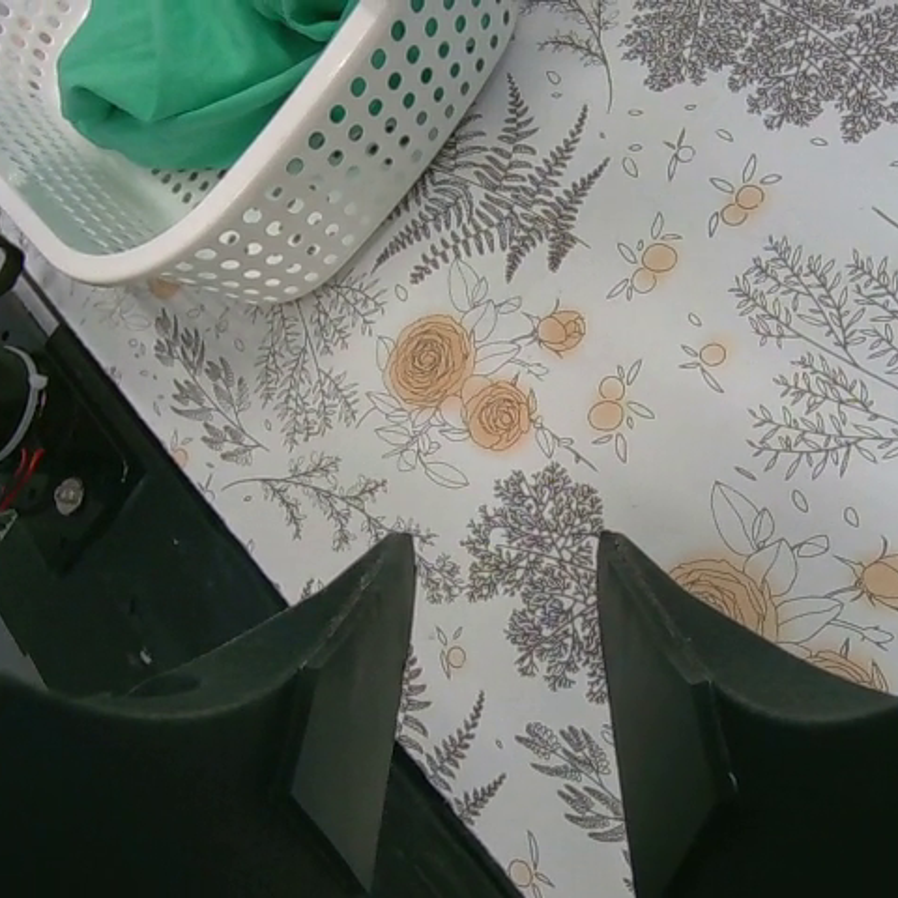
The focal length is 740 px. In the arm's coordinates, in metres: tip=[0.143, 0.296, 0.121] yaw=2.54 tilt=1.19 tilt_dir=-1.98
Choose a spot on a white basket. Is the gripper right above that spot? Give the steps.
White basket: pixel (255, 232)
Spot straight below the gripper: (645, 594)
Offset right in the image ≈ -0.119 m
Offset up in the image ≈ 0.128 m
Image right, in the arm's axes = (cos(yaw), sin(yaw)) = (cos(2.54), sin(2.54)) = (-0.824, 0.566)
Image up, in the arm's axes = (-sin(yaw), cos(yaw)) = (-0.566, -0.824)
Move = offset right × image right + offset up × image up = -0.119 × (-0.824, 0.566) + 0.128 × (-0.566, -0.824) = (0.026, -0.173) m
Target = tip + move = (0.143, 0.296) + (0.026, -0.173) = (0.169, 0.123) m
Distance to move = √(0.026² + (-0.173)²) = 0.175 m
Lined up (within 0.02 m)? 0.175 ≥ 0.02, so no
